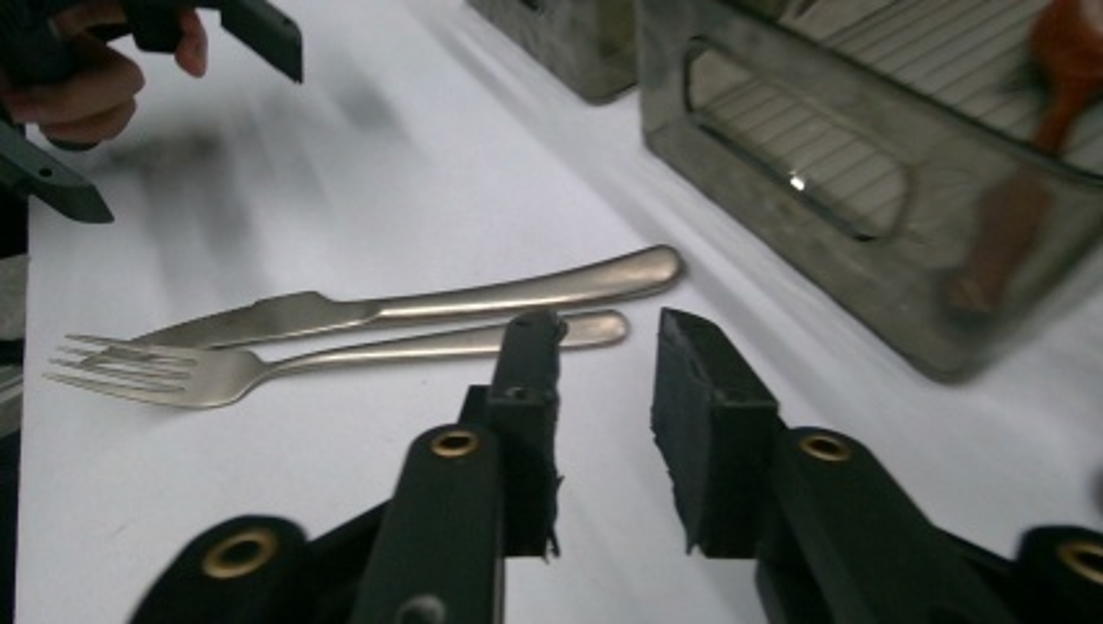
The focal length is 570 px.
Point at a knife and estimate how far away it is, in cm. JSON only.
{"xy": [297, 315], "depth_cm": 21.2}
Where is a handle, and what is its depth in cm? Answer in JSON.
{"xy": [638, 274], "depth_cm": 19.3}
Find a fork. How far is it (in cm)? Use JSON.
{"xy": [180, 378], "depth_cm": 20.4}
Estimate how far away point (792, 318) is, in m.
0.176
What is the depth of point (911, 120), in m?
0.120
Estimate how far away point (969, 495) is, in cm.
13.9
